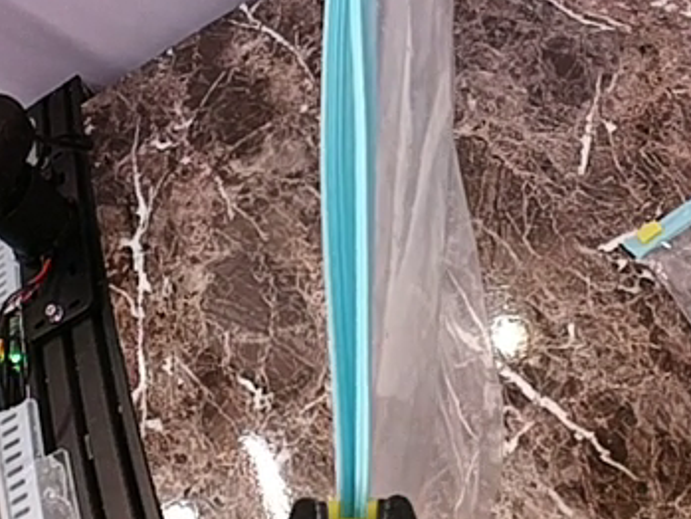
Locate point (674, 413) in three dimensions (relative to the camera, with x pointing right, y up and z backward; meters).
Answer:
(0.163, -0.080, -0.308)

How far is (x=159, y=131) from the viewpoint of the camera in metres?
0.562

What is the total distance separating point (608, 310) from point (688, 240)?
62 millimetres

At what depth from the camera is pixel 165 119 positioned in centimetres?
57.0

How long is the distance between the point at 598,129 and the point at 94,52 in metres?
0.505

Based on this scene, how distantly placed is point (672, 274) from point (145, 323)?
0.338 meters

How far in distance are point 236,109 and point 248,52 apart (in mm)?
70

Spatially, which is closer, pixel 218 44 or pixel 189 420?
pixel 189 420

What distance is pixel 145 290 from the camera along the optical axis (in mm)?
474

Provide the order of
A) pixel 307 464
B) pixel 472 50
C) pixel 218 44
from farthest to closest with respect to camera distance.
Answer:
pixel 218 44
pixel 472 50
pixel 307 464

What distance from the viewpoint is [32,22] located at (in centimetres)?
59.8

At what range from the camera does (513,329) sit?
0.364m

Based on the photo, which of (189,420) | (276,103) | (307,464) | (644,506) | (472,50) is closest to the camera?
(644,506)

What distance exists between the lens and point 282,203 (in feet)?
1.542

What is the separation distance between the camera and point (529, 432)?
332mm

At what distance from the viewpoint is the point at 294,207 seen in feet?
1.525

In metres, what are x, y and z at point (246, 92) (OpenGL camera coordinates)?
(-0.083, 0.138, -0.548)

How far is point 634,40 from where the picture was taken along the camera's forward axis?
1.414ft

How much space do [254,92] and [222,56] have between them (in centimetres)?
7.2

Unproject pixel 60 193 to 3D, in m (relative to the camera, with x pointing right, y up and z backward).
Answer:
(-0.230, 0.050, -0.514)

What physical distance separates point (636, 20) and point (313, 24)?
27.3 centimetres

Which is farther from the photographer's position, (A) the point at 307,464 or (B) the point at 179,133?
(B) the point at 179,133

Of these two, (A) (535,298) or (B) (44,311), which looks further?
(B) (44,311)
